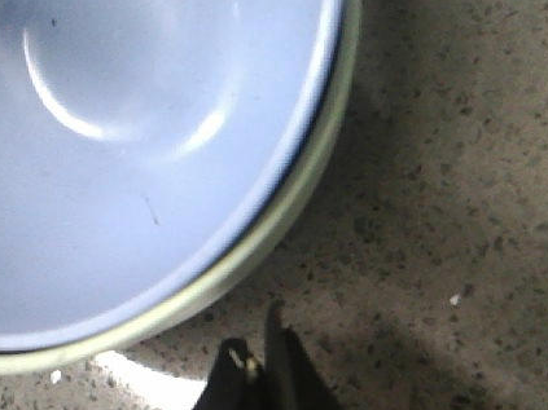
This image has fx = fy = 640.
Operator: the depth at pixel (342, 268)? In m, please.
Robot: 0.159
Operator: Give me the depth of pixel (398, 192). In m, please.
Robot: 0.162
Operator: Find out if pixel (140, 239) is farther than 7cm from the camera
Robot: yes
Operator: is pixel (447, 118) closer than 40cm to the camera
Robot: yes
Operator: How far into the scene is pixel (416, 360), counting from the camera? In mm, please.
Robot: 149
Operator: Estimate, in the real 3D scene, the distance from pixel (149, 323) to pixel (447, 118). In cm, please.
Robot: 9.8
